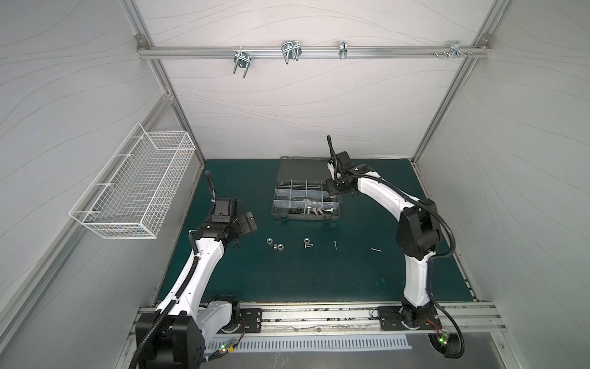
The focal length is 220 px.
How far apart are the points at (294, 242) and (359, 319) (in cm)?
35.1
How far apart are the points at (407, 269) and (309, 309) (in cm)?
36.9
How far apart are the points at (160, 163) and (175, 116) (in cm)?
34.6
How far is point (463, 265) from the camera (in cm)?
92.6
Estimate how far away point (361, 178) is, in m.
0.67
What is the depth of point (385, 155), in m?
1.23
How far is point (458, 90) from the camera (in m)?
0.95
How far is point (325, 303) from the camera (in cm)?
79.7
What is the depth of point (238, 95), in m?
0.99
